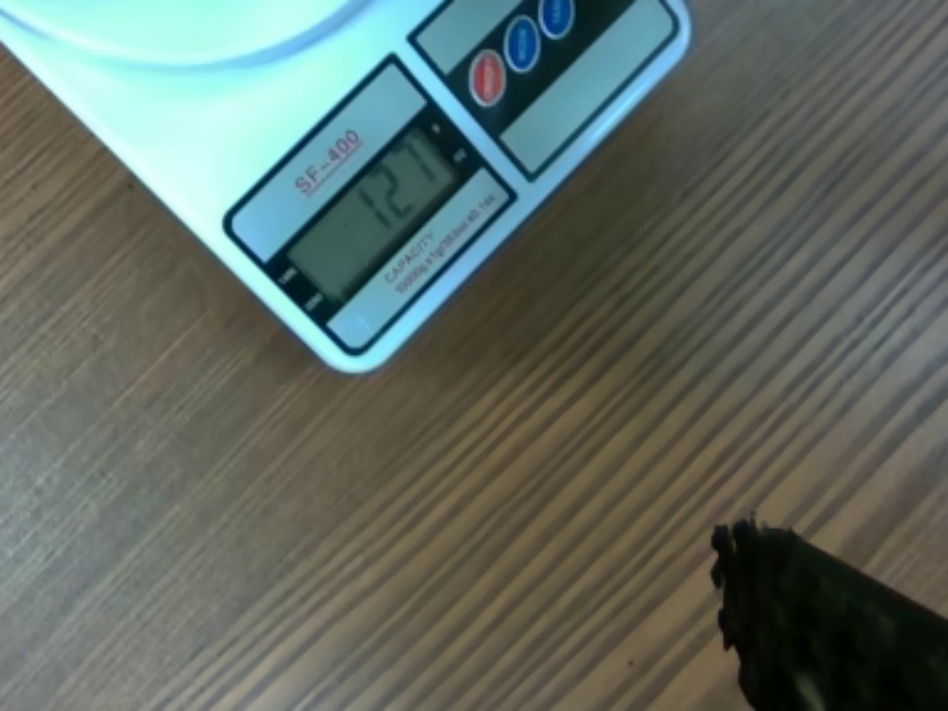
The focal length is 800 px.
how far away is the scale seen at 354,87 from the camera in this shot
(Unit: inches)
The camera is 8.7 inches from the scale seen at 354,87.
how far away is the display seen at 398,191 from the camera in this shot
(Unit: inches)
The camera is 9.0 inches from the display seen at 398,191.
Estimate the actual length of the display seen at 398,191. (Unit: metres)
0.050 metres or so.
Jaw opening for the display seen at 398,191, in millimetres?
Just about 21 millimetres.
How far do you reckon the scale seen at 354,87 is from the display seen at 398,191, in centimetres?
My estimate is 3.1 centimetres.
